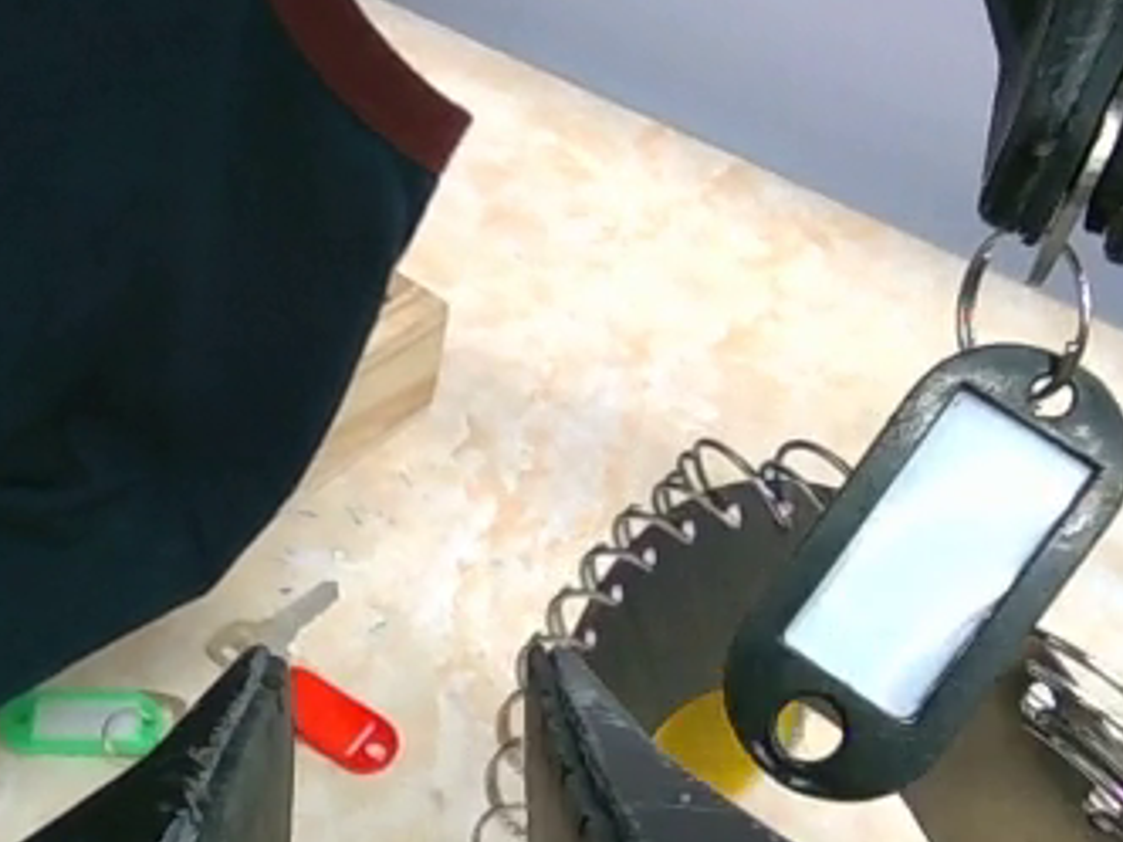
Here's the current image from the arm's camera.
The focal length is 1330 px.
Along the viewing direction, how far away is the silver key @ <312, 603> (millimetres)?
The depth is 451 millimetres.
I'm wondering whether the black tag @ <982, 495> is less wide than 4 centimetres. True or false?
true
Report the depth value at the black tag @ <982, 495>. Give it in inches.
I'd estimate 4.9 inches.
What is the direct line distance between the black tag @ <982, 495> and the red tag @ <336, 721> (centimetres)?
roughly 30.6 centimetres
